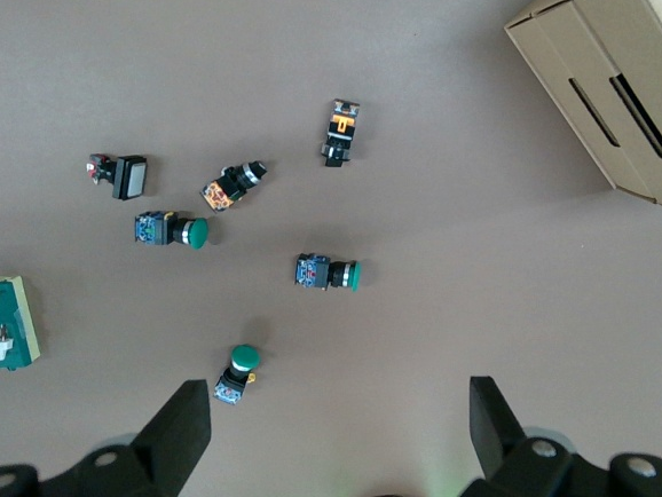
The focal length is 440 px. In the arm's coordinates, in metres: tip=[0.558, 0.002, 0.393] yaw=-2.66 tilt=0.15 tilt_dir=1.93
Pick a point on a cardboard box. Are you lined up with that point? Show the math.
Cardboard box: pixel (612, 38)
Spot straight below the gripper: (362, 186)
Error right in the image ≈ 0.190 m
Error up in the image ≈ 0.144 m
Image right, in the arm's axes = (cos(yaw), sin(yaw)) = (cos(-2.66), sin(-2.66)) = (-0.886, -0.463)
Image up, in the arm's axes = (-sin(yaw), cos(yaw)) = (0.463, -0.886)
Move = error right * image right + error up * image up = 0.190 * (-0.886, -0.463) + 0.144 * (0.463, -0.886) = (-0.102, -0.216) m
Goal = tip + move = (0.558, 0.002) + (-0.102, -0.216) = (0.456, -0.214) m
Length of the move = sqrt((-0.102)^2 + (-0.216)^2) = 0.239 m
Lined up (within 0.02 m)? 0.239 >= 0.02, so no
